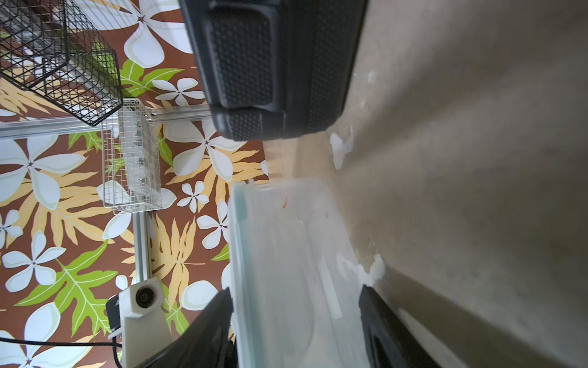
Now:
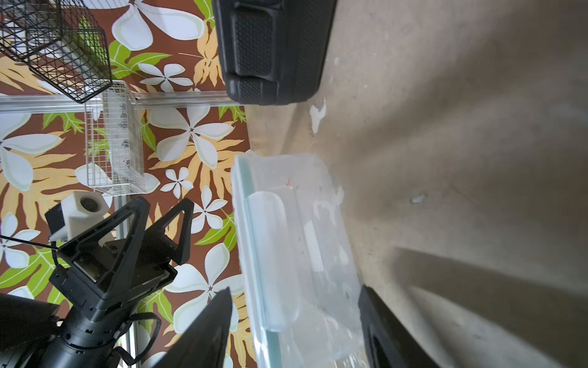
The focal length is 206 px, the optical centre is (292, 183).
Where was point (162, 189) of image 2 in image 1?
[178, 203]
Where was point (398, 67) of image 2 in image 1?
[530, 101]
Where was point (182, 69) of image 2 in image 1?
[195, 82]
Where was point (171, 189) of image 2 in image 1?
[188, 204]
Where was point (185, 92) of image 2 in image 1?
[199, 105]
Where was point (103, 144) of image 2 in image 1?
[119, 163]
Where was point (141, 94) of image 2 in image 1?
[157, 110]
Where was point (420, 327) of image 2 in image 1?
out of view
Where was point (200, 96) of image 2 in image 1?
hidden
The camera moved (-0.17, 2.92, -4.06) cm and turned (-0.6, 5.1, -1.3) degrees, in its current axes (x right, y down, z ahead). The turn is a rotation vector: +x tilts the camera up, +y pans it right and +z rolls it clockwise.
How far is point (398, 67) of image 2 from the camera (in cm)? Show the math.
Match in image 1: (530, 101)
Lens distortion: small, but non-square pixels can throw off triangulation
Depth ≈ 8.2 cm
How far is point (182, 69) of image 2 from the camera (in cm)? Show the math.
Match in image 1: (195, 82)
Lens distortion: small, but non-square pixels can throw off triangulation
Depth ≈ 61.5 cm
